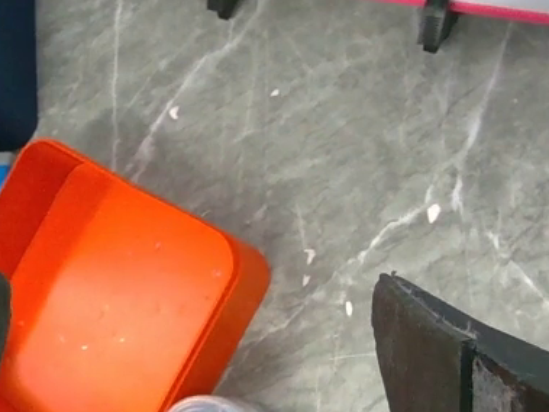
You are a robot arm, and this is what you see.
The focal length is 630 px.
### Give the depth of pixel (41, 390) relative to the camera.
43.0 cm.

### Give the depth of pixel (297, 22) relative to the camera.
44.1 cm.

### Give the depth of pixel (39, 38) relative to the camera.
51.2 cm.

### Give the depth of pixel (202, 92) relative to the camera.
45.1 cm.

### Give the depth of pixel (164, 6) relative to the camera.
48.0 cm.

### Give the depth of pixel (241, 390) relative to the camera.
39.1 cm.

